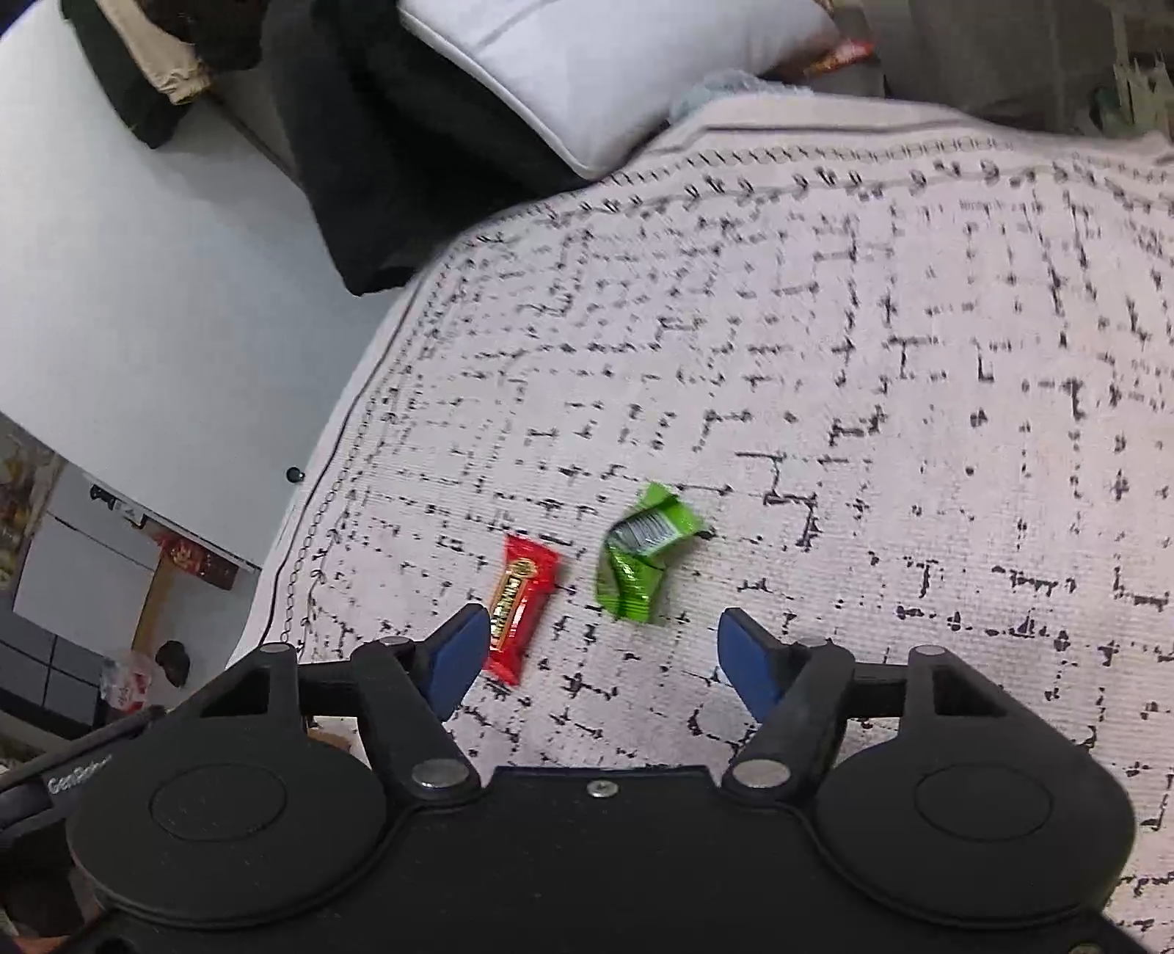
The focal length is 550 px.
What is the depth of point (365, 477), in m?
0.398
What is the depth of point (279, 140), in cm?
101.6
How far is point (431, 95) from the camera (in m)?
0.368
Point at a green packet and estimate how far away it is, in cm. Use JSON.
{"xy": [629, 571], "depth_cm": 21.4}
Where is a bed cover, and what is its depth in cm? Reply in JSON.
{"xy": [886, 336], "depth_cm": 21.8}
